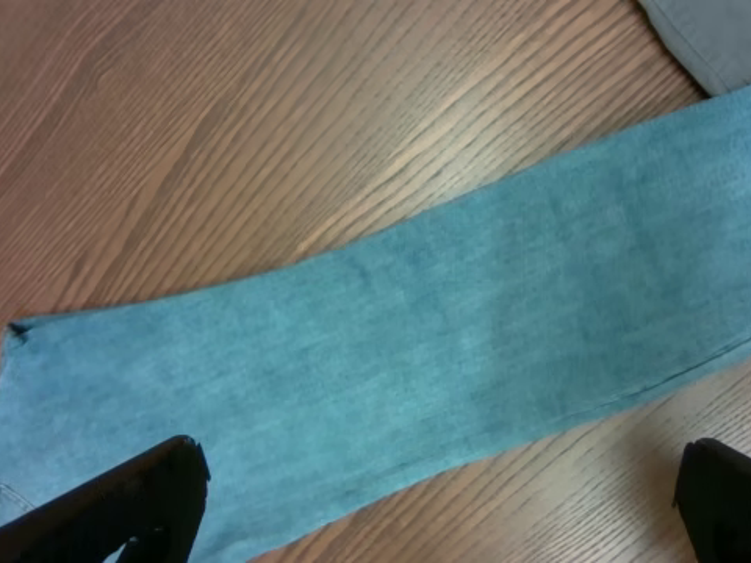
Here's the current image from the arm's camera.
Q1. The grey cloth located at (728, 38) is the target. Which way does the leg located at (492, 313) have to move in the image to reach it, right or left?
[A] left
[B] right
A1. B

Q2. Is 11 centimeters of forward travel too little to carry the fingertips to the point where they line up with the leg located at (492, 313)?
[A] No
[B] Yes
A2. B

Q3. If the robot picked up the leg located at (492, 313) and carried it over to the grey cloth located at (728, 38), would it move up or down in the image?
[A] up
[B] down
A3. A

